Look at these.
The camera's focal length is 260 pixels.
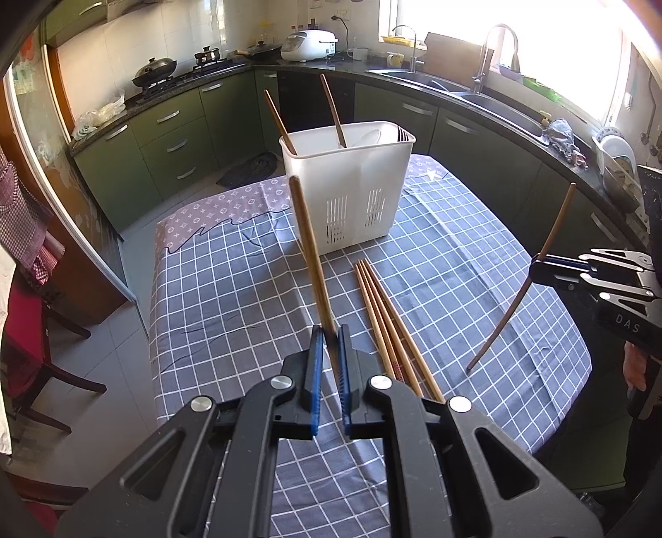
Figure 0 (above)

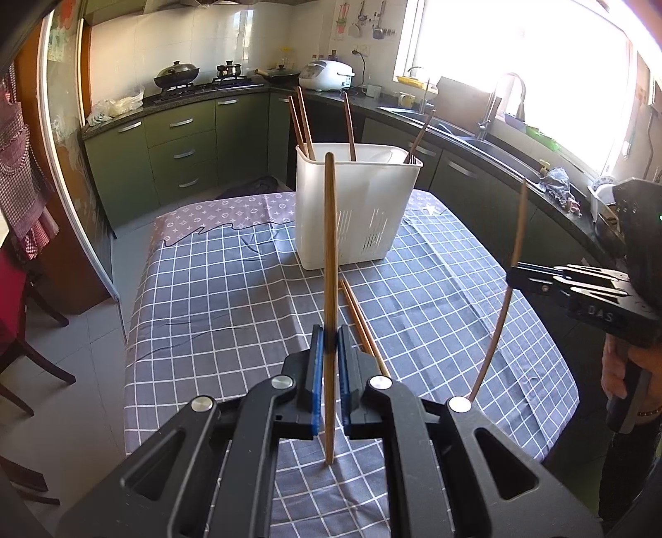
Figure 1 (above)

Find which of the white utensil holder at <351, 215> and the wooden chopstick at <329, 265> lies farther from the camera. the white utensil holder
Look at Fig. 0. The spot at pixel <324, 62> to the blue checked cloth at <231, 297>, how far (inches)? 55.5 inches
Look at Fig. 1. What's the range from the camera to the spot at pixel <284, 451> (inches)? 7.3 inches
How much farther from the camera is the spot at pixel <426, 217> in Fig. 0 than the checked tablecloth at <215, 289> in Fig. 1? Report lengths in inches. 3.5 inches
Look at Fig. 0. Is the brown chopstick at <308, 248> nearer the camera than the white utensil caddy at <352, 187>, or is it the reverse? the brown chopstick
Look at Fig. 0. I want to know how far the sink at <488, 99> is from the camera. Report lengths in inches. 31.3 inches
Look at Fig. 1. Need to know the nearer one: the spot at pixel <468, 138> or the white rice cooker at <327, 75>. the spot at pixel <468, 138>
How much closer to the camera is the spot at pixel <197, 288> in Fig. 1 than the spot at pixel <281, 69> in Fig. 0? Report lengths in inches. 30.8 inches
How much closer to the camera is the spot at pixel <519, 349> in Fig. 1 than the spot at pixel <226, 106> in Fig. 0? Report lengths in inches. 40.8 inches
